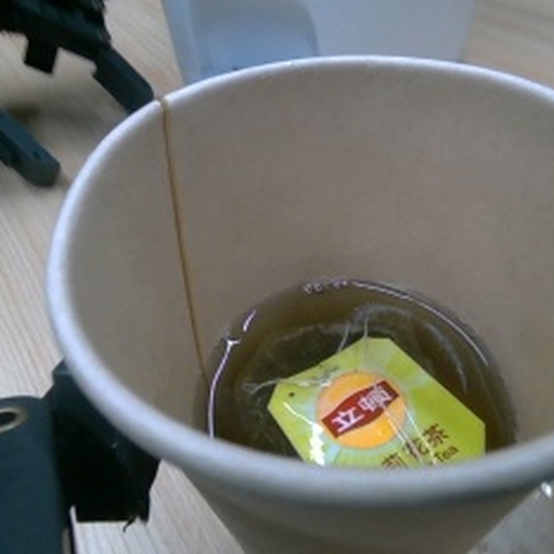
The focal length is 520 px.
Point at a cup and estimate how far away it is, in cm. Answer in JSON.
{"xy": [242, 27], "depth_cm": 26.3}
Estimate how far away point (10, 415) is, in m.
0.067
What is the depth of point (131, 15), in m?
0.435
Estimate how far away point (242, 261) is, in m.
0.122
